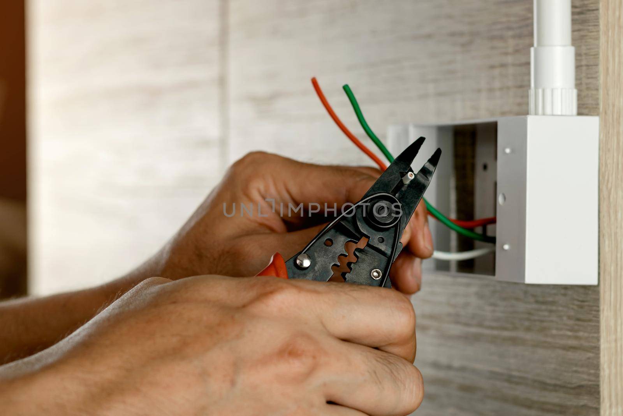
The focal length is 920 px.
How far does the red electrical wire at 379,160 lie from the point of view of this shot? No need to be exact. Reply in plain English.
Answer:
Somewhere near 522mm.
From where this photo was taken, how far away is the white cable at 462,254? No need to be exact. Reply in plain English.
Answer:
About 511mm.
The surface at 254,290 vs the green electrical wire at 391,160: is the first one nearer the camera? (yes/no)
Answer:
yes
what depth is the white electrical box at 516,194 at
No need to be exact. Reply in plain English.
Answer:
468mm or so.
